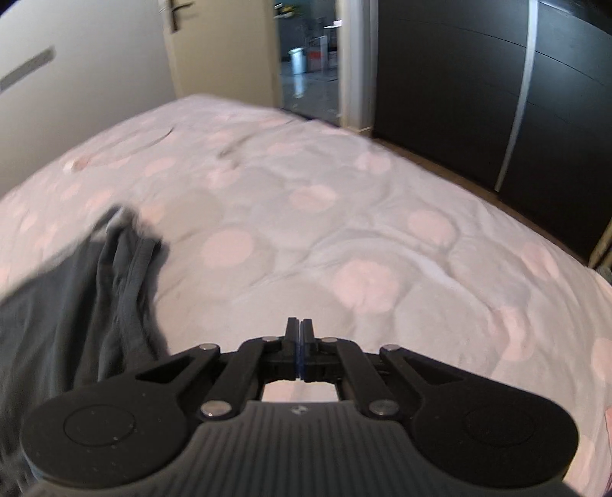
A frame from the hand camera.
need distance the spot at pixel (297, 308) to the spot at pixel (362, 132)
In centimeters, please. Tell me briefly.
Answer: Between the spot at pixel (297, 308) and the spot at pixel (362, 132), the distance is 163.0 centimeters.
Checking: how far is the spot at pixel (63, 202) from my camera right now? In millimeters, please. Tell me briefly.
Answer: The range from the camera to the spot at pixel (63, 202) is 492 millimeters.
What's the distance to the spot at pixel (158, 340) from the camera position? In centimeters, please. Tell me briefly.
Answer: In camera coordinates, the spot at pixel (158, 340) has a depth of 26.5 centimeters.
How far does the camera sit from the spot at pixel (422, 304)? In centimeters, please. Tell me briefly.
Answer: The distance from the camera to the spot at pixel (422, 304) is 28.5 centimeters.
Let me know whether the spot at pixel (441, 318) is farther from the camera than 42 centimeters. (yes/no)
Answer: No
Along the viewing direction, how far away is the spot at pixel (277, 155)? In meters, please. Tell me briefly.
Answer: From the lens, the spot at pixel (277, 155) is about 0.526 meters away.
